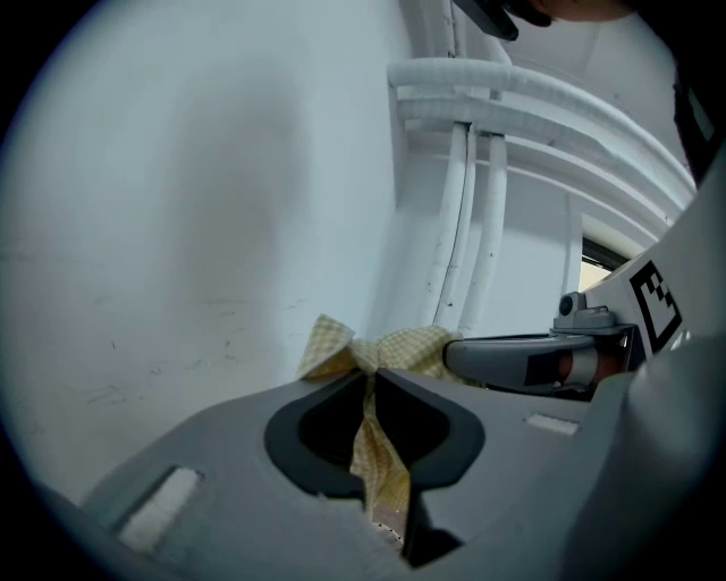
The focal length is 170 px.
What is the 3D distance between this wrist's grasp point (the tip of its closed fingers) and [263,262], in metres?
0.305

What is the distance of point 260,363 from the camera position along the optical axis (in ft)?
1.125

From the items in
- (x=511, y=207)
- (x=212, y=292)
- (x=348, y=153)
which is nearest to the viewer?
(x=212, y=292)

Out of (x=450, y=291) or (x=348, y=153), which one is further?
(x=450, y=291)

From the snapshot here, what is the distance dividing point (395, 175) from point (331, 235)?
621 millimetres

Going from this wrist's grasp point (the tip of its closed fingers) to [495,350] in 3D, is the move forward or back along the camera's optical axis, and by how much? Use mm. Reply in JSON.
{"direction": "back", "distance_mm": 26}

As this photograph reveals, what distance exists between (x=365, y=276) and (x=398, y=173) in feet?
2.064

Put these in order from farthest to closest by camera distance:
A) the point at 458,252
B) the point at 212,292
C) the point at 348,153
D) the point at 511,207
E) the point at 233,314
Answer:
the point at 511,207
the point at 458,252
the point at 348,153
the point at 233,314
the point at 212,292

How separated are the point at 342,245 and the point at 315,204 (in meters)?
0.179

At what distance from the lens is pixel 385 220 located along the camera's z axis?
2.806ft

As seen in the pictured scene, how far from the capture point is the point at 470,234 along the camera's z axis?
724 millimetres

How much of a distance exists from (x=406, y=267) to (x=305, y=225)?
27.32 inches

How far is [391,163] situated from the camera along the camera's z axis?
2.496ft

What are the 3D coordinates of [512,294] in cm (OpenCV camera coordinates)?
(80.2, 4.7, 77.7)

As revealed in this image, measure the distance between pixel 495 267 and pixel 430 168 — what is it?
2.435ft

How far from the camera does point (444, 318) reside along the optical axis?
0.685 meters

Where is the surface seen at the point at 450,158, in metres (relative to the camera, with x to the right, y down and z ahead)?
(0.422, -0.639, 0.689)

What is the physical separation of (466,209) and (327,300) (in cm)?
69.8

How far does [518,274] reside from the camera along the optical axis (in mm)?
764

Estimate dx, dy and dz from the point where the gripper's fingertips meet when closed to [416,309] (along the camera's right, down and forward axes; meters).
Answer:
(0.277, 0.078, 0.832)

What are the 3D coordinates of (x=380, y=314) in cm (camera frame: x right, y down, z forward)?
(8.5, 17.3, 101.1)

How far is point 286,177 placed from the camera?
295mm

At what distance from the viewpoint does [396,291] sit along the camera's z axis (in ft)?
3.227

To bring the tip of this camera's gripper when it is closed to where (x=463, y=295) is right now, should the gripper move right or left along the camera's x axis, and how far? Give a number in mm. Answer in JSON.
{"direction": "right", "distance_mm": 410}

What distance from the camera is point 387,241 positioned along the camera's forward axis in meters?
0.964

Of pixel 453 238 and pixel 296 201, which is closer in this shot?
pixel 296 201

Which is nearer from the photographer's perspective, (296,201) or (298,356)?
(296,201)
